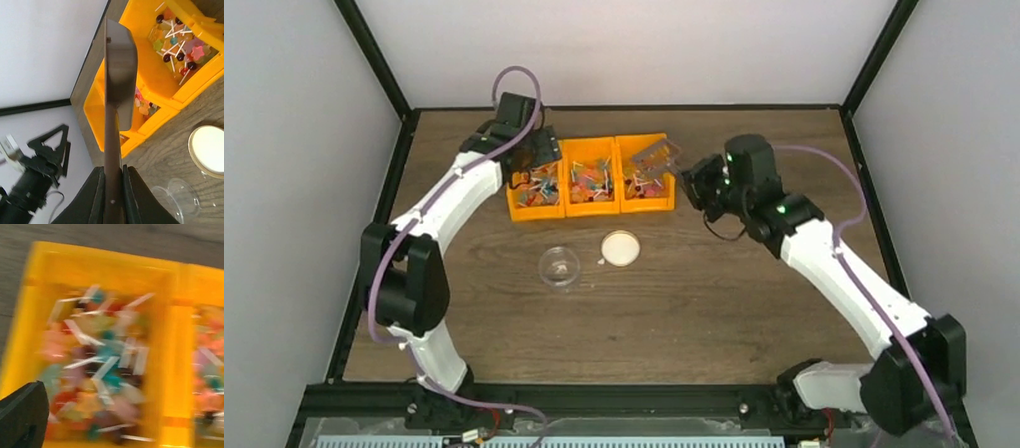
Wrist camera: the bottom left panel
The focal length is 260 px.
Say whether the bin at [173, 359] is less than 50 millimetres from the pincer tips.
no
